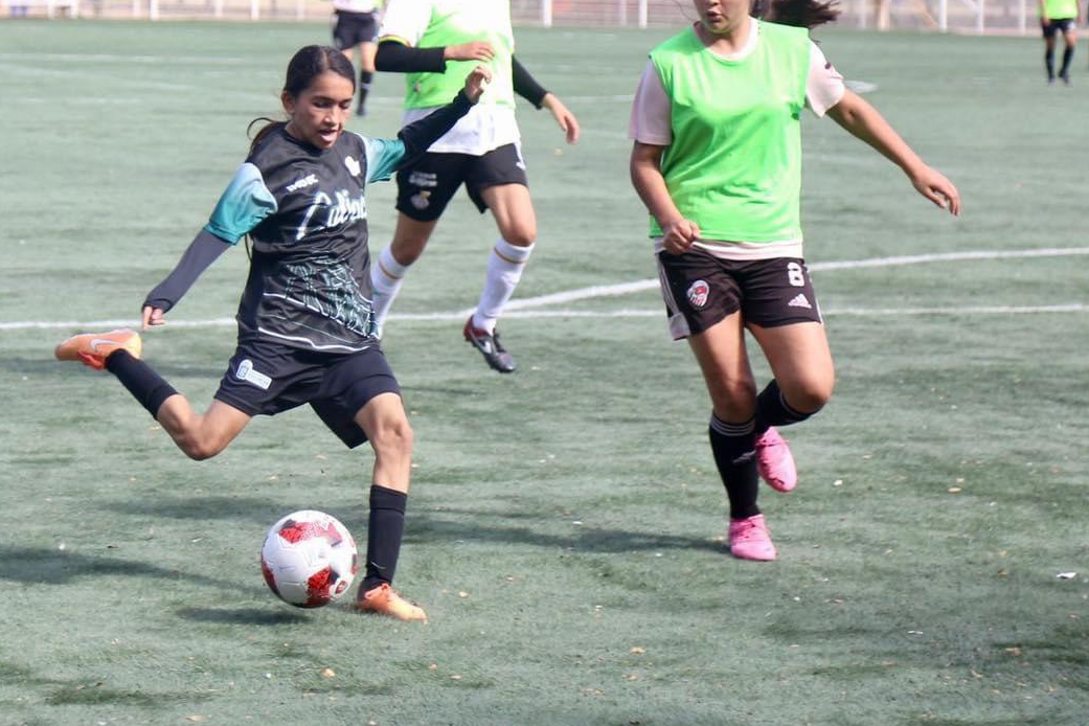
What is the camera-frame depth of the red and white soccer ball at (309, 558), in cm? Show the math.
Opposite edges: (309, 509), (309, 608)
Real span parallel to the image plane ≈ 24.5 cm
Span in pixels = 608 - 509 = 99 px
Focal length ≈ 2280 px
Depth = focal length × real span / span in pixels = 2280 × 24.5 / 99 = 564.2 cm
